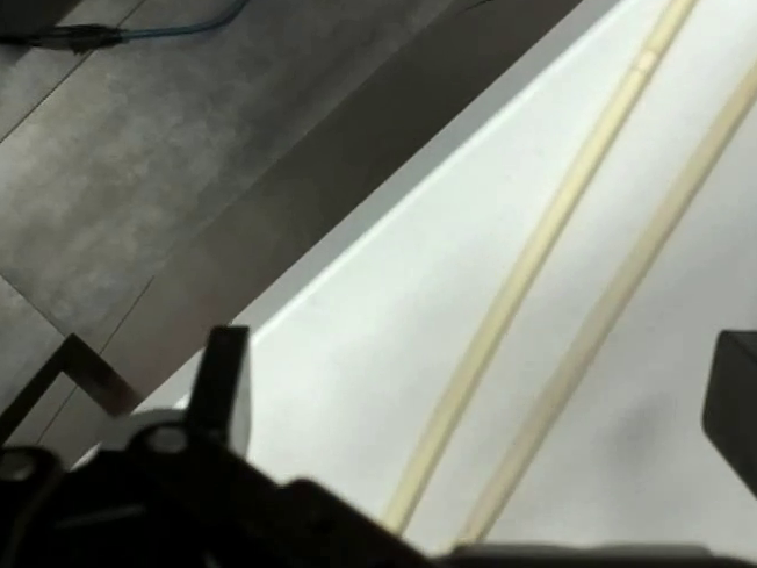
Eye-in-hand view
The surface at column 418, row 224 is 0 mm above the table.
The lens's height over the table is 213 mm.
